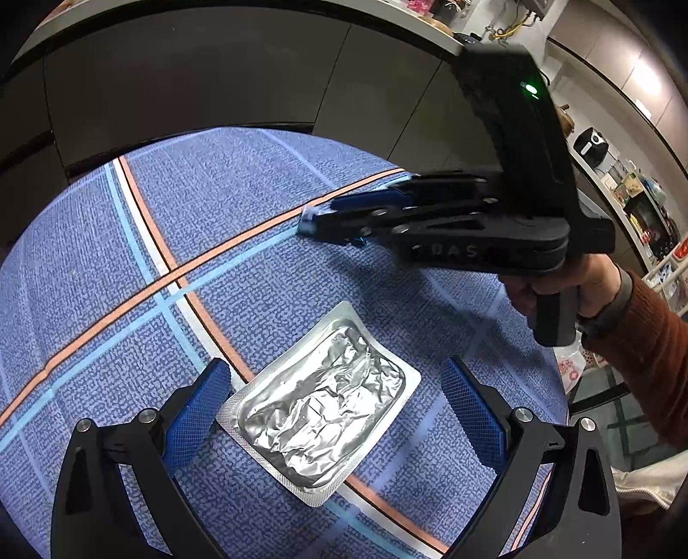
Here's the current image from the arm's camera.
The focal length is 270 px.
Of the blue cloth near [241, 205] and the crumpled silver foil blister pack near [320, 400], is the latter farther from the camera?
No

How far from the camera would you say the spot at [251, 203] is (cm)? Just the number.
17.8

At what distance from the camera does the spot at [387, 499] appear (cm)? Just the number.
10.6

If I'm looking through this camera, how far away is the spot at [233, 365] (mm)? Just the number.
122

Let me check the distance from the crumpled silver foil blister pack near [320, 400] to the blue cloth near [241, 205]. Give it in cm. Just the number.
14.1

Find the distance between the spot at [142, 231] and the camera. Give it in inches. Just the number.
5.5

